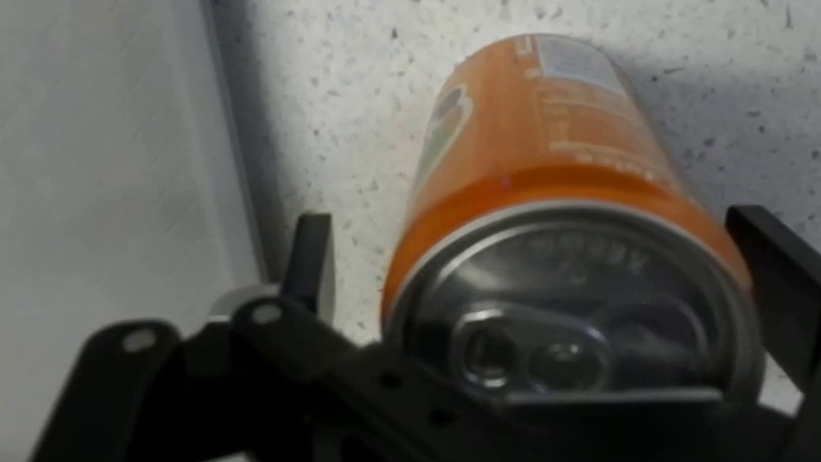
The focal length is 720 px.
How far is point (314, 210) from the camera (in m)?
0.218
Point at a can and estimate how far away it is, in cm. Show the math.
Location: (567, 286)
Edges: (405, 222), (709, 215)
Size in the image = √((709 - 405)² + (222 - 215)²) = 304 px
Real size ≈ 4.6 cm
Distance = focal length · real size / size in the image = 720 · 4.6 / 304 = 10.9 cm
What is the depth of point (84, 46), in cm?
20.6
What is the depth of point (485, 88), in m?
0.155
